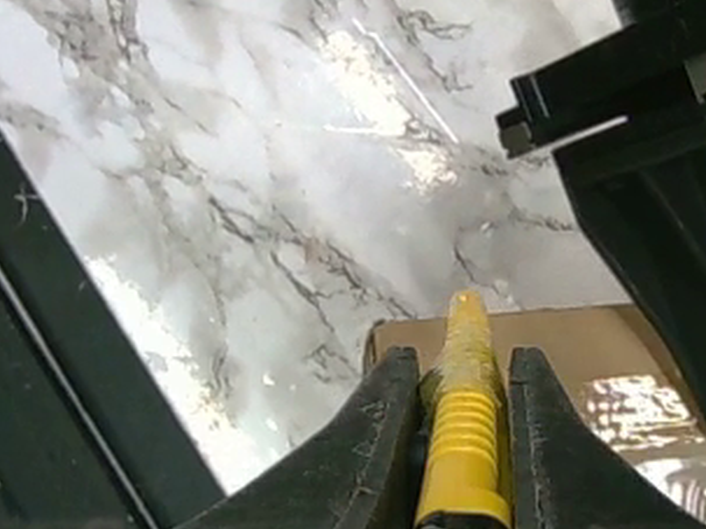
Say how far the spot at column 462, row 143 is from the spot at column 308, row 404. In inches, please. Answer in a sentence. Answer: The distance from the spot at column 462, row 143 to the spot at column 308, row 404 is 5.6 inches.
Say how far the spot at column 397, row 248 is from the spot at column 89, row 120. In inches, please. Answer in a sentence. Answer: The distance from the spot at column 397, row 248 to the spot at column 89, row 120 is 6.5 inches.
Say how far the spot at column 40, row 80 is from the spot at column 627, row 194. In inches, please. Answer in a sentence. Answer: The distance from the spot at column 40, row 80 to the spot at column 627, row 194 is 14.1 inches.
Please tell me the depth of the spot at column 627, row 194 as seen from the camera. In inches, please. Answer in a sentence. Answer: Relative to the camera, the spot at column 627, row 194 sits at a depth of 8.0 inches.
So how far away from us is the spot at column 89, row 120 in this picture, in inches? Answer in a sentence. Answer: Looking through the camera, the spot at column 89, row 120 is about 18.6 inches away.
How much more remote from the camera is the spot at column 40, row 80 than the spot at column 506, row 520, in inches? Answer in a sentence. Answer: From the camera, the spot at column 40, row 80 is more distant than the spot at column 506, row 520 by 15.2 inches.
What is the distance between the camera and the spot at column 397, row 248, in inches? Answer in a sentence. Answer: Along the camera's viewing axis, the spot at column 397, row 248 is 17.2 inches out.
